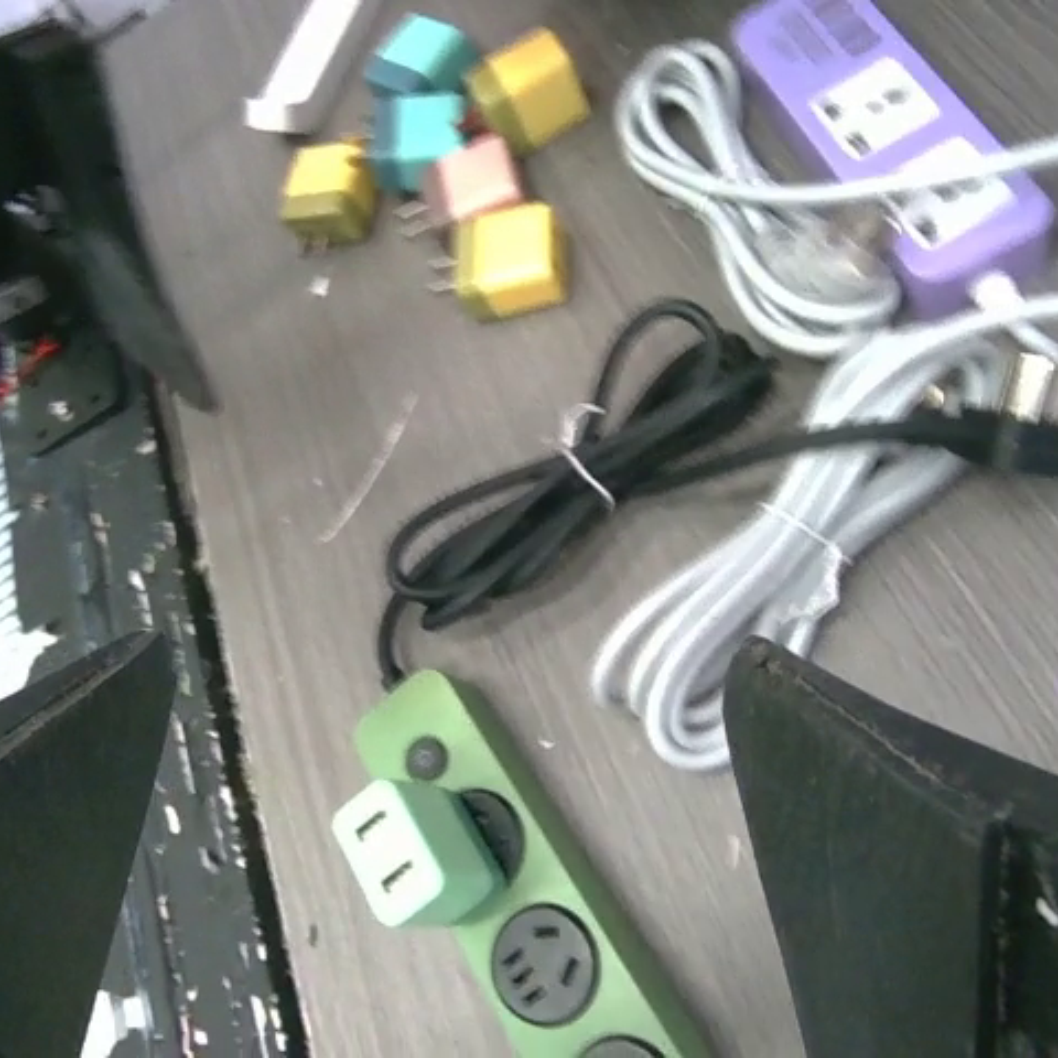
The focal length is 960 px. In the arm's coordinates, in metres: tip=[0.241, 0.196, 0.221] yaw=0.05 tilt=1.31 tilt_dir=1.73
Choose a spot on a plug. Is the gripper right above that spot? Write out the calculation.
Plug: at (411, 843)
Going straight down, the gripper lands at: (685, 820)
Error right in the image ≈ -0.069 m
Error up in the image ≈ -0.012 m
Image right, in the arm's axes = (cos(yaw), sin(yaw)) = (cos(0.05), sin(0.05)) = (0.999, 0.050)
Image up, in the arm's axes = (-sin(yaw), cos(yaw)) = (-0.050, 0.999)
Move = error right × image right + error up × image up = -0.069 × (0.999, 0.050) + (-0.012) × (-0.050, 0.999) = (-0.068, -0.015) m
Goal = tip + move = (0.241, 0.196) + (-0.068, -0.015) = (0.173, 0.181) m
Length of the move = √((-0.068)² + (-0.015)²) = 0.070 m
Lined up (within 0.02 m)? 0.070 ≥ 0.02, so no
